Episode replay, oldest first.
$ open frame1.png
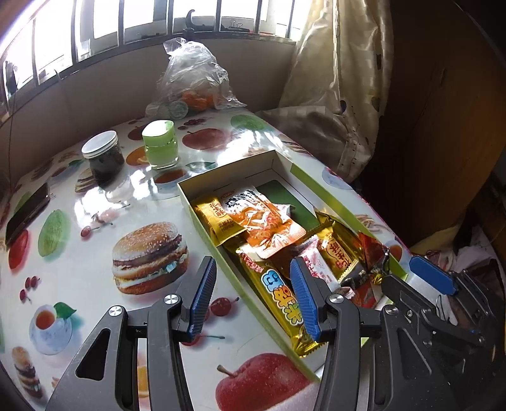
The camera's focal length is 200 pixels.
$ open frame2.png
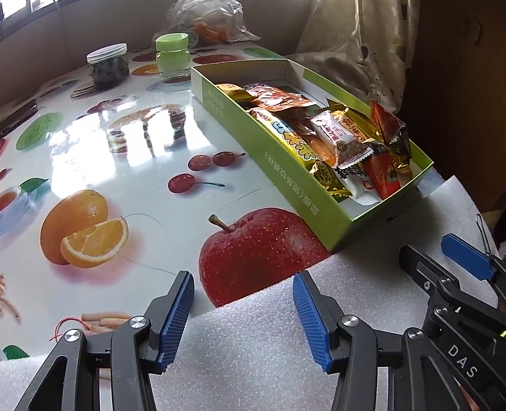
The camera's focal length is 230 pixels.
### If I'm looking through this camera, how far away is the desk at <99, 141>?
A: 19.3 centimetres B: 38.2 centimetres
A

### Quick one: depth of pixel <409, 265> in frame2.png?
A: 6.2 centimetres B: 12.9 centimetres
B

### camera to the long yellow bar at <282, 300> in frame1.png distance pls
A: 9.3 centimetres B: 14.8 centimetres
B

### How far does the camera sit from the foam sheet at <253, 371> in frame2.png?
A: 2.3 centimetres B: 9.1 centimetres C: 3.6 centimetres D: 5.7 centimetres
B

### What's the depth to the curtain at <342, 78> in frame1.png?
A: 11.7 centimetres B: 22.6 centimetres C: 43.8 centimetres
C

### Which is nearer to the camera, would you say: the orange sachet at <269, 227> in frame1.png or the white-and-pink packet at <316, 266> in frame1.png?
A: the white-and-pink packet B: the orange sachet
A

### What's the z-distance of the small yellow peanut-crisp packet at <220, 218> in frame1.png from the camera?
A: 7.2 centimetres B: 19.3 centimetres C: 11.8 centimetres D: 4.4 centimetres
B

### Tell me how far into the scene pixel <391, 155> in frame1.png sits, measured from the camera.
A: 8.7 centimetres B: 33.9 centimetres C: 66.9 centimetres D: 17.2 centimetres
C

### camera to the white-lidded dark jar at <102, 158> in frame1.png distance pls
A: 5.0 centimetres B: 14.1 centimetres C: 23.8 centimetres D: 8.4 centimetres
C

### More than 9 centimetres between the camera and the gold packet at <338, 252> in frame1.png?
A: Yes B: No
A

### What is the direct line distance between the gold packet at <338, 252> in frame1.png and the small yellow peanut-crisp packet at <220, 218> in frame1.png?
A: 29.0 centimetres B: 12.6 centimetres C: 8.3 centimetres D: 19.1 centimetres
B

